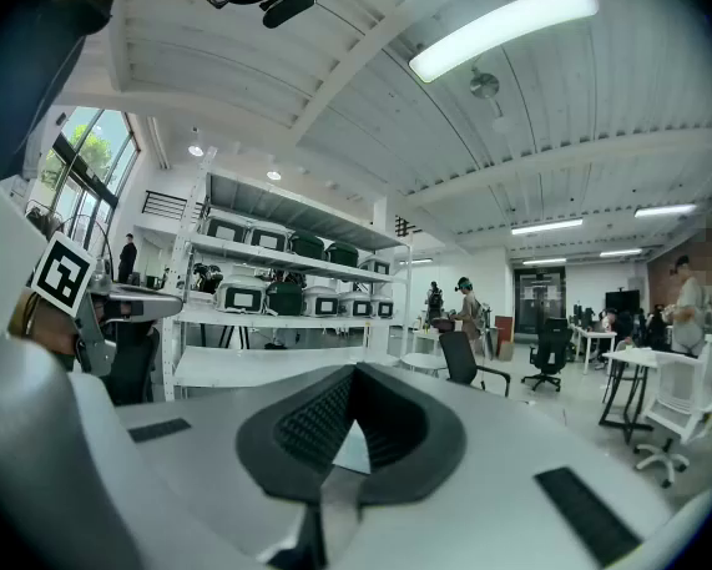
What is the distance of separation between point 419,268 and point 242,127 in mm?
5645

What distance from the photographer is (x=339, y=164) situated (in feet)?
6.46

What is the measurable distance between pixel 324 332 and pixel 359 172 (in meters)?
3.66

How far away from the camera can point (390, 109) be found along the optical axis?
127.0cm

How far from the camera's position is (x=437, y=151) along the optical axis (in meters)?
1.72

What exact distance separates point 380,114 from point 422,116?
1.265 ft

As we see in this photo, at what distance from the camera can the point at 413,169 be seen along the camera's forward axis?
2.09 m

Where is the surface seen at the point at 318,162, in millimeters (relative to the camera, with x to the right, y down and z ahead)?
(-415, -1347, 1811)

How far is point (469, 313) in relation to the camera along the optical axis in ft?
8.12

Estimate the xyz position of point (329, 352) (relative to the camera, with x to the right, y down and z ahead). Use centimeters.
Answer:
(-26.9, 69.8, 188.5)

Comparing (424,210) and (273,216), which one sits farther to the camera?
(424,210)

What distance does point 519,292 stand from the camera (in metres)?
4.58

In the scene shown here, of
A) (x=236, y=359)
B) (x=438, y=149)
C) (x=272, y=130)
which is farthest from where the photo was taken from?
(x=438, y=149)

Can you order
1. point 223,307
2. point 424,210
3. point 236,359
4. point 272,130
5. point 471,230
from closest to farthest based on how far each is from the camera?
point 223,307, point 236,359, point 272,130, point 424,210, point 471,230

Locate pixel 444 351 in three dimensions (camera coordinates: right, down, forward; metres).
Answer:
(0.693, 0.526, 1.370)

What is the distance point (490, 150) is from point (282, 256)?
2.35m

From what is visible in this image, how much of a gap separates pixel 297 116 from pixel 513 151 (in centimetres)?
229.5

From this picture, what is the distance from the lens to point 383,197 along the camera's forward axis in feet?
8.04

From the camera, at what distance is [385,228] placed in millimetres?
2412

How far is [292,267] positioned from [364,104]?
1625 mm

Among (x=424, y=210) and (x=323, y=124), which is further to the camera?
(x=424, y=210)

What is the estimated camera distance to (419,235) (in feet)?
15.87

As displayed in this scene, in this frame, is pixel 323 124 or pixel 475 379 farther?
pixel 475 379
